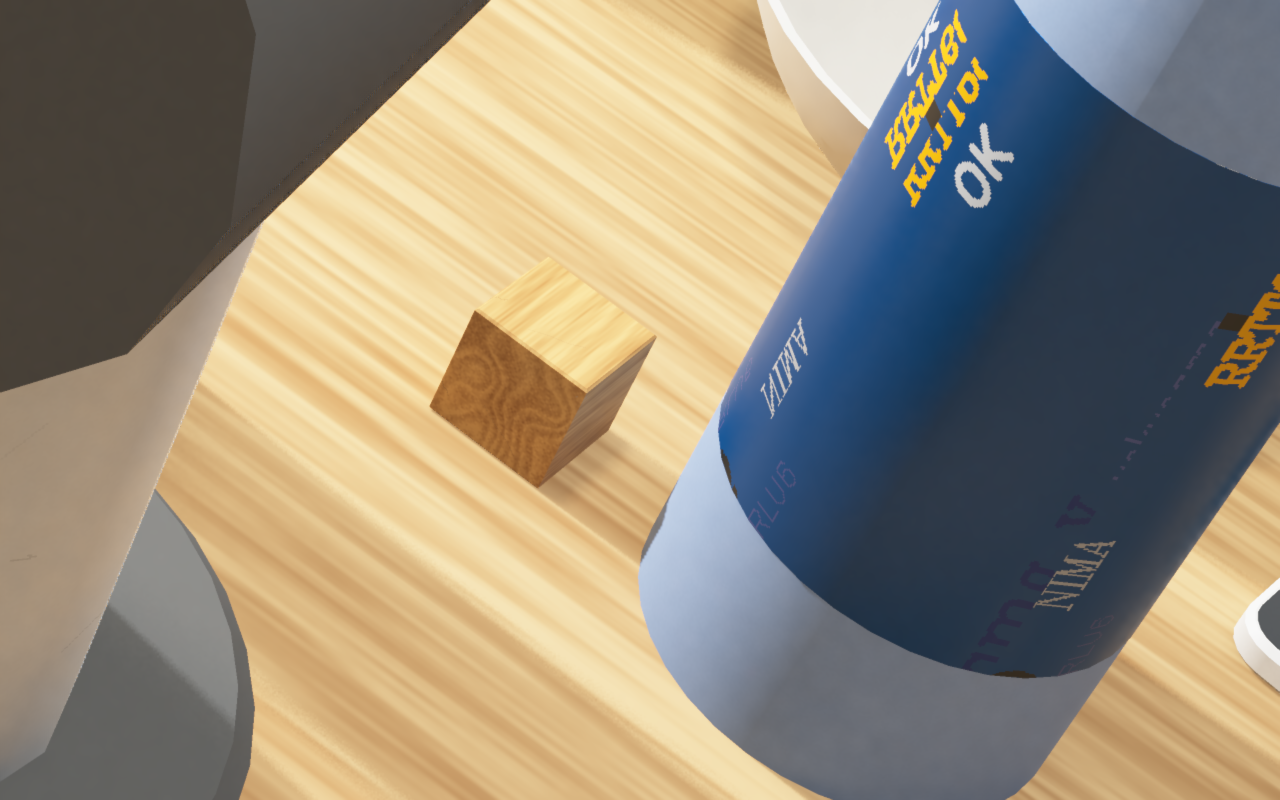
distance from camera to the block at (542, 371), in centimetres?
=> 63.6 cm
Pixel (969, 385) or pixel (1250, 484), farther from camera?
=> pixel (1250, 484)
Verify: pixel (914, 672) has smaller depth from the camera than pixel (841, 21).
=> yes
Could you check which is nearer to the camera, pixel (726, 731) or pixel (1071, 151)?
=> pixel (1071, 151)
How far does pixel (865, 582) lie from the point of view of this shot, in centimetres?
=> 58.8 cm
